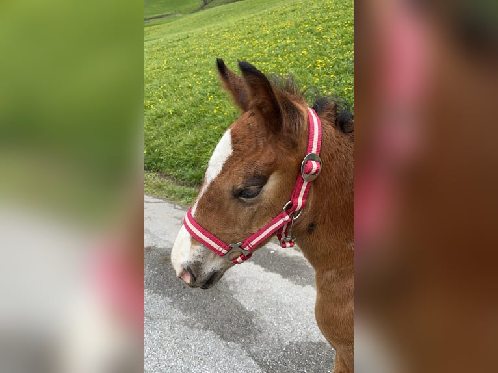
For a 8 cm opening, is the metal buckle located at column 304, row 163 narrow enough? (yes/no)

Yes.

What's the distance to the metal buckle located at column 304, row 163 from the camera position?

88.7 cm.

